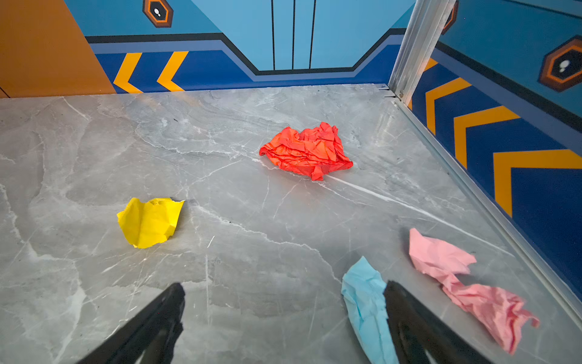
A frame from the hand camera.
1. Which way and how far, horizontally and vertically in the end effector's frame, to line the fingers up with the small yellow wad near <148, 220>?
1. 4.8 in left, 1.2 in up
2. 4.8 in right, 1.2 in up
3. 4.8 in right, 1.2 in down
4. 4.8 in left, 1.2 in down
4
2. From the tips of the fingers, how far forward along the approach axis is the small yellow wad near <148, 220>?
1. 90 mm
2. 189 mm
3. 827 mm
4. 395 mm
1
